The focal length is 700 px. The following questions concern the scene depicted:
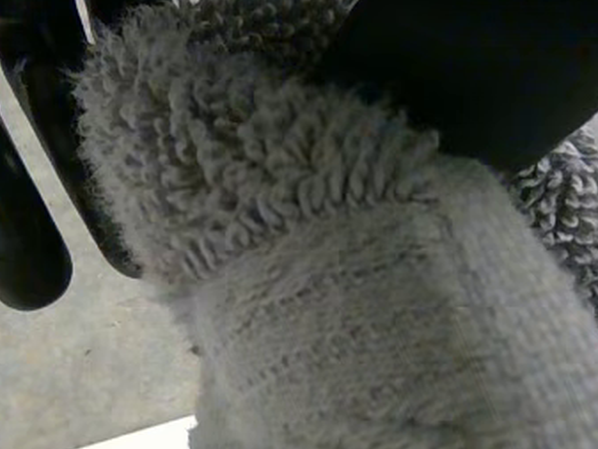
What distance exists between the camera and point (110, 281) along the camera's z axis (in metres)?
0.715

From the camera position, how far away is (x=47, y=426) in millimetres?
697

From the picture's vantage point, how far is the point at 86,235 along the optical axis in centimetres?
70.0

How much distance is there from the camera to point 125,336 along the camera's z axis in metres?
0.724

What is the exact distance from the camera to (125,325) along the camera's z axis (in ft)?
2.373

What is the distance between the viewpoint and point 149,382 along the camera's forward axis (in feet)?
2.420
